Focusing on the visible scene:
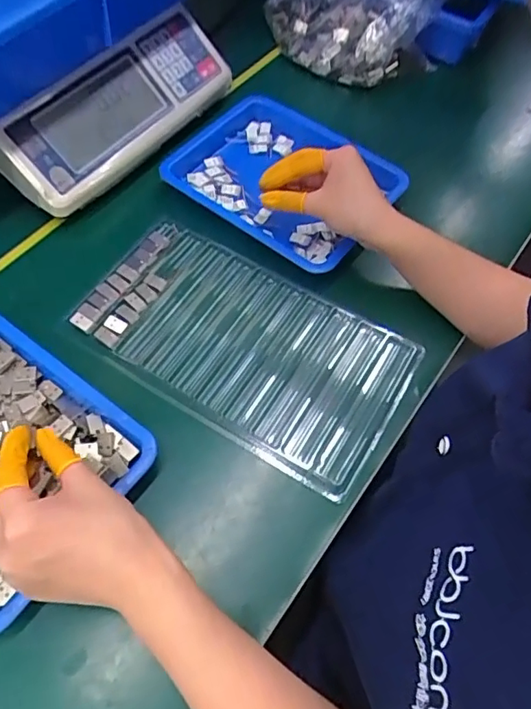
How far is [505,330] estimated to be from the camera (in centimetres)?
49.7

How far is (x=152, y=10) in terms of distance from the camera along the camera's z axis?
541mm

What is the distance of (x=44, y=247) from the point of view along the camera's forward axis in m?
0.54

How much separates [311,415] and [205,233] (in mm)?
216

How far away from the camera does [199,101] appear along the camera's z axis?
60.7cm

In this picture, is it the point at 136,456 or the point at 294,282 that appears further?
the point at 294,282

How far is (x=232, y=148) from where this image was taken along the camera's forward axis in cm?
60.4

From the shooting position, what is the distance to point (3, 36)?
41.3 centimetres

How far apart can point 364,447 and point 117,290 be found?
26.7 cm

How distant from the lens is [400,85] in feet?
2.21

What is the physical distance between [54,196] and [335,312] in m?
0.29

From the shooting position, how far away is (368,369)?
48.3 centimetres

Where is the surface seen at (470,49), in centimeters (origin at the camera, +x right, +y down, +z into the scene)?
(26.6, -39.6, 70.4)

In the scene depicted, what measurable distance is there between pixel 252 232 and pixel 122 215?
0.467ft

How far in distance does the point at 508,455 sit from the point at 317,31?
645 millimetres

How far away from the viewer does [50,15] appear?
0.42 meters

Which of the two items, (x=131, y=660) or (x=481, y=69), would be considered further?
(x=481, y=69)

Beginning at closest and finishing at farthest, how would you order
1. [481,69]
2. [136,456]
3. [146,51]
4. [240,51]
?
[136,456]
[146,51]
[481,69]
[240,51]

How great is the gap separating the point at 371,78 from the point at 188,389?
1.477 ft

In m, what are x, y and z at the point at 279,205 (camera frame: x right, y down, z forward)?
(0.013, -0.136, 0.496)

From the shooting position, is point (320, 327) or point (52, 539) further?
point (320, 327)

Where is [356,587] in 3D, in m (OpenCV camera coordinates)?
(0.052, 0.134, 0.312)

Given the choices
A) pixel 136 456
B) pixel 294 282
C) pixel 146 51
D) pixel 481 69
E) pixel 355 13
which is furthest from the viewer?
pixel 481 69
